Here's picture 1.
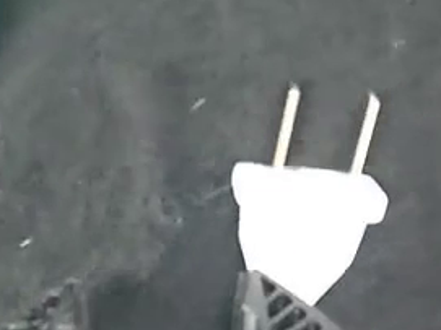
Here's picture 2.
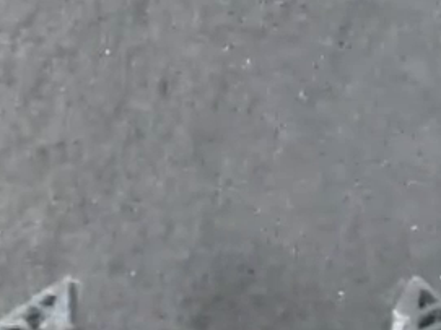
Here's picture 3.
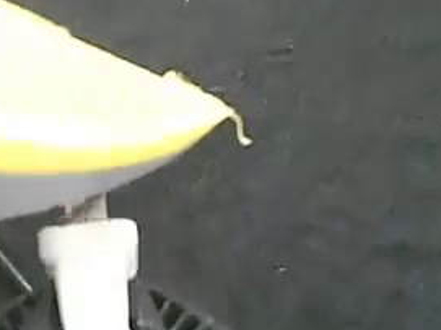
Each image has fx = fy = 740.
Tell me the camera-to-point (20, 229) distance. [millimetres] Close to 183 mm.
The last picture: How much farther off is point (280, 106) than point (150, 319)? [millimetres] About 97 mm.
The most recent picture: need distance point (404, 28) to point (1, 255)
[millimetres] My estimate is 137 mm.
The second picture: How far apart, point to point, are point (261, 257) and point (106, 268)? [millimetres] I get 34 mm.
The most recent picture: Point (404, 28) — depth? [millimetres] Roughly 232 mm.
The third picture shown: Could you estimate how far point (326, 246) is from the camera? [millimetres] I'd say 199 mm.
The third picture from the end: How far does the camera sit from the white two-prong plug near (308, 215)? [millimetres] I'd say 129 mm.
